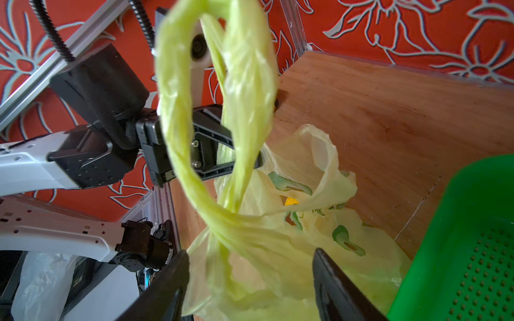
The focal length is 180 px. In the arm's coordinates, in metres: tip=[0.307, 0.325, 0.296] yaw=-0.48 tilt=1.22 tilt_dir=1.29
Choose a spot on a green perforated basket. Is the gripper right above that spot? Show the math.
Green perforated basket: pixel (457, 284)
Going straight down, the gripper lands at: (252, 259)
Offset right in the image ≈ 0.152 m
Offset up in the image ≈ 0.013 m (as if seen from straight overhead; perspective puts the point's pixel below the landing spot)
Image right, in the arm's axes = (cos(yaw), sin(yaw)) = (cos(-0.48), sin(-0.48)) = (0.887, -0.462)
Image up, in the arm's axes = (-sin(yaw), cos(yaw)) = (0.462, 0.887)
Move = offset right × image right + offset up × image up = 0.152 × (0.887, -0.462) + 0.013 × (0.462, 0.887) = (0.141, -0.059) m
Target = tip + move = (0.307, 0.325) + (0.141, -0.059) = (0.448, 0.266) m
Length of the move = √(0.141² + (-0.059)²) = 0.153 m
Lined up (within 0.02 m)? 0.153 ≥ 0.02, so no
